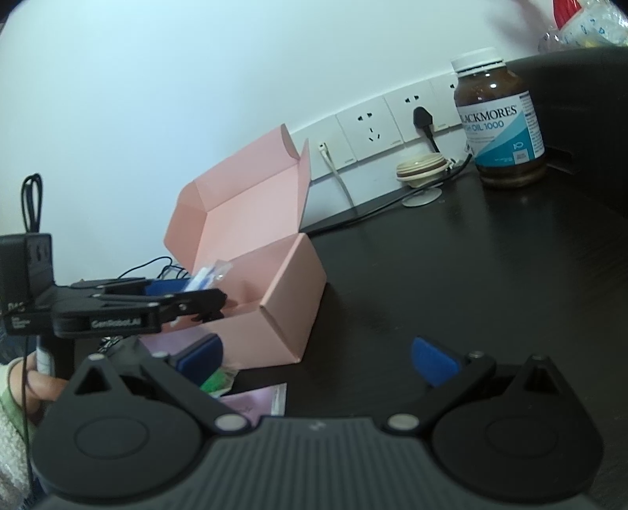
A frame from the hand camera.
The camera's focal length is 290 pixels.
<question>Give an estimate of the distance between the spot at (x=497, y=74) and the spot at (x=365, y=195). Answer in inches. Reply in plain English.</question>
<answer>The direct distance between the spot at (x=497, y=74) and the spot at (x=365, y=195) works out to 11.7 inches.</answer>
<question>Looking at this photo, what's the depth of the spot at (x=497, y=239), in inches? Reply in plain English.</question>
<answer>The camera sees the spot at (x=497, y=239) at a depth of 8.7 inches.</answer>
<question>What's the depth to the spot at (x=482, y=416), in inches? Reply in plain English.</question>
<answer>The range from the camera to the spot at (x=482, y=416) is 2.1 inches.</answer>
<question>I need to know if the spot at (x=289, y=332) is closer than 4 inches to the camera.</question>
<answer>no</answer>
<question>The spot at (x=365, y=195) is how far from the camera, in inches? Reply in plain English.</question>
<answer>The picture puts the spot at (x=365, y=195) at a depth of 19.0 inches.</answer>
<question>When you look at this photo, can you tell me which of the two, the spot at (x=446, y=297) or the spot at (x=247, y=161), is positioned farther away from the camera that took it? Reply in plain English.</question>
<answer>Of the spot at (x=446, y=297) and the spot at (x=247, y=161), the one farther from the camera is the spot at (x=247, y=161).</answer>
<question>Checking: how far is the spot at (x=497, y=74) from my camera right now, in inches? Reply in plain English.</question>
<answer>From the look of it, the spot at (x=497, y=74) is 8.9 inches from the camera.</answer>
